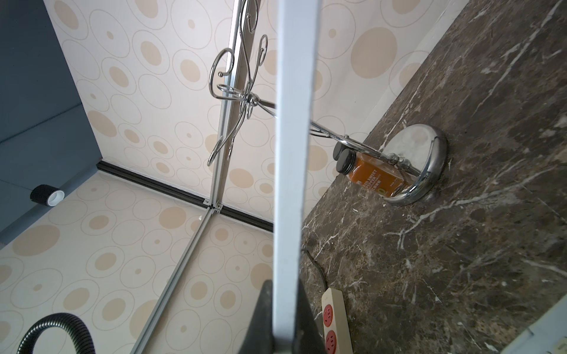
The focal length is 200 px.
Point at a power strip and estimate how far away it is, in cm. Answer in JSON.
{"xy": [335, 325], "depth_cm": 37.2}
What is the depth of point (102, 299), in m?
0.621
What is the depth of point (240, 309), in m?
0.739
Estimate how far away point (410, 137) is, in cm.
36.1
